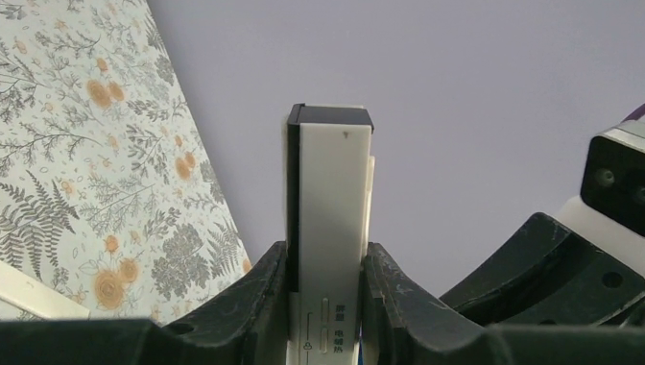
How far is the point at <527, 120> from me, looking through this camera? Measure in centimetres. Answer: Maybe 73.1 cm.
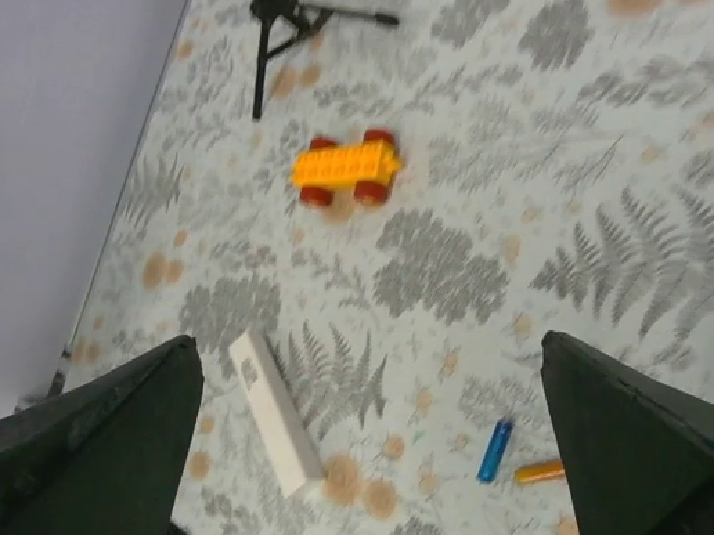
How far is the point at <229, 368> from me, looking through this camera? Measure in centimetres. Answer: Maybe 58.9 cm.
